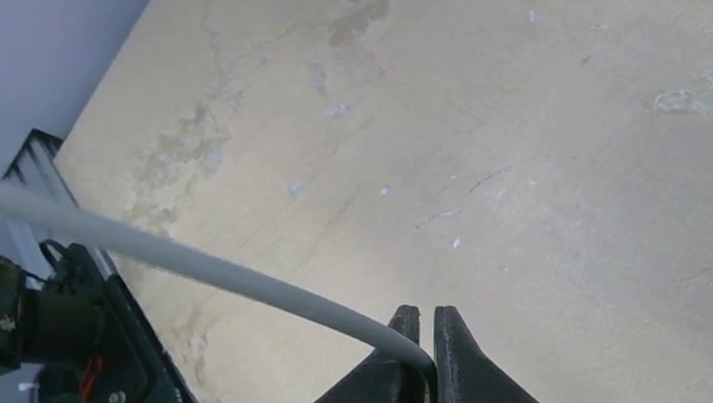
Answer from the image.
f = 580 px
**From the camera's point of view, is the surface at (x=258, y=226) more than 900 millimetres away? (Y/N)**
N

**In the actual world, the surface at (x=559, y=329) is how far from the surface at (x=676, y=20)?**
188 millimetres

**Let me know the depth of the surface at (x=559, y=329).**
307 millimetres

**Relative to the camera, is the surface at (x=676, y=20) farther off than the surface at (x=17, y=289)? (Y/N)**
N

**I'd like the distance from the camera to the surface at (x=688, y=181).**
288 millimetres

**Estimate depth: the surface at (x=123, y=24).**
715 millimetres

**What is the distance between the camera and the surface at (x=309, y=178)?**
457 millimetres

